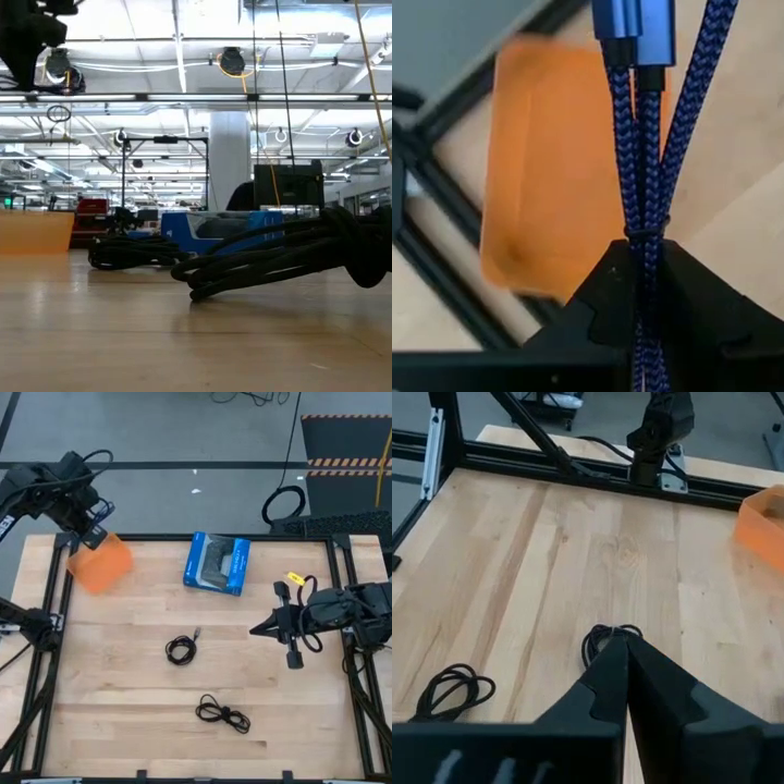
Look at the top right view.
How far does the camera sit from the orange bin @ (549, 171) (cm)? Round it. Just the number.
38
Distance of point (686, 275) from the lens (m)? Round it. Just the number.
0.08
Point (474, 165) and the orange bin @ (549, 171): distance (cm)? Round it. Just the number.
7
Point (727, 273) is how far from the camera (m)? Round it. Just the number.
0.37
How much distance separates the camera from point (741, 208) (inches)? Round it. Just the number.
14
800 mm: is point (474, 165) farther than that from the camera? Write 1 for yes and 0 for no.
0
